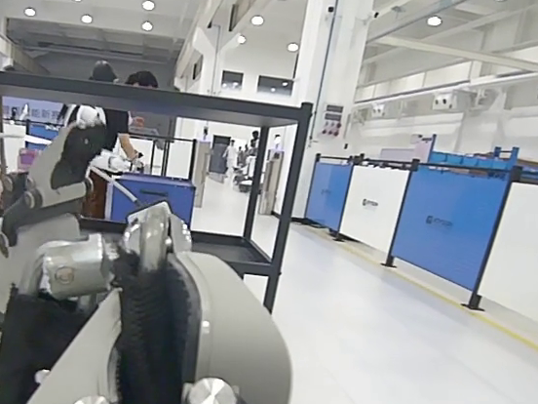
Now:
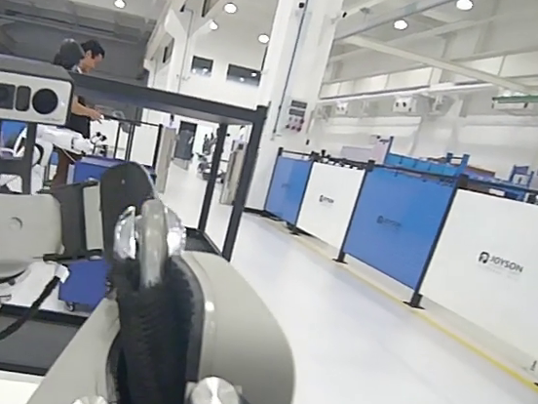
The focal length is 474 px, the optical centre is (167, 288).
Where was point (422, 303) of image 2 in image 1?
[482, 304]
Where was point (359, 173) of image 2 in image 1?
[403, 173]
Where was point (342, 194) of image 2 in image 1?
[386, 196]
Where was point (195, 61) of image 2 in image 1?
[225, 76]
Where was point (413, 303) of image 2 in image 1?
[472, 305]
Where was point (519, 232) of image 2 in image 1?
out of view
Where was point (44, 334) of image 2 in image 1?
hidden
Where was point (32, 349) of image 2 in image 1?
hidden
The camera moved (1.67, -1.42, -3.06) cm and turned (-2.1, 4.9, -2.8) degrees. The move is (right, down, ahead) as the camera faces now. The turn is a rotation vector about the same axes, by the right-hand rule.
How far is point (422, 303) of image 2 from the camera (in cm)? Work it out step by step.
Match in image 1: (482, 304)
Lens distortion: too large to triangulate
Depth ≈ 392.9 cm
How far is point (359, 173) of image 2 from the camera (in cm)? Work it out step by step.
Match in image 1: (403, 173)
Lens distortion: too large to triangulate
Depth ≈ 461.0 cm
